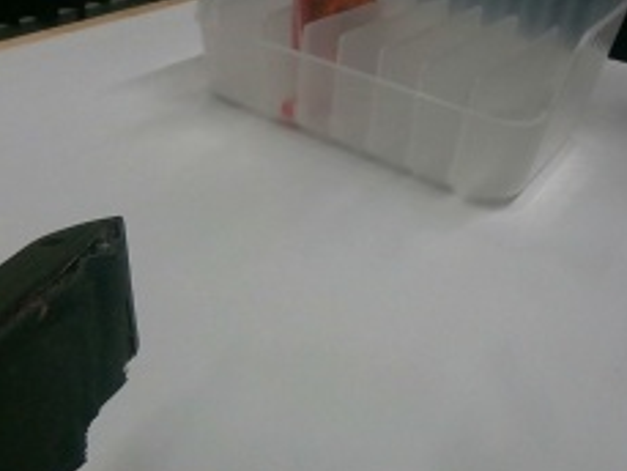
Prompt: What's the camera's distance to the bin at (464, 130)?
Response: 28.6 cm.

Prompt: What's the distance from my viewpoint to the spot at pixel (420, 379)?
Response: 21.4 cm.

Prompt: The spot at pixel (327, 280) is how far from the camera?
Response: 25.4 cm.

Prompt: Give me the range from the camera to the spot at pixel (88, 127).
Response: 35.4 cm.

